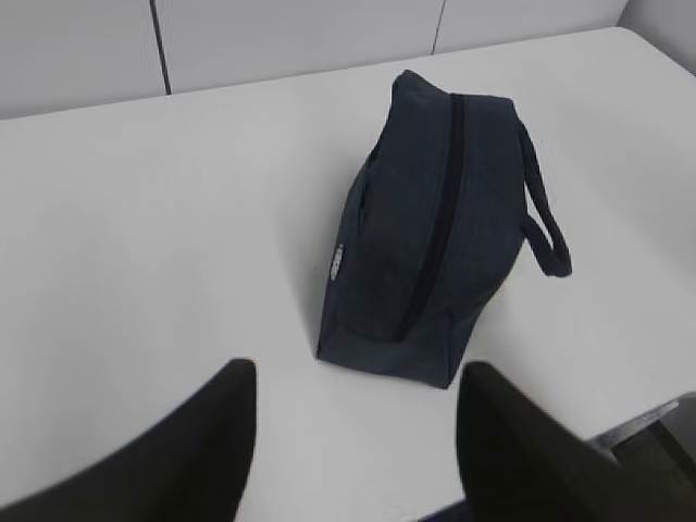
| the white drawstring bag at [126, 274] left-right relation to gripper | No white drawstring bag in this image |
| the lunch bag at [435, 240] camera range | 13.6 in |
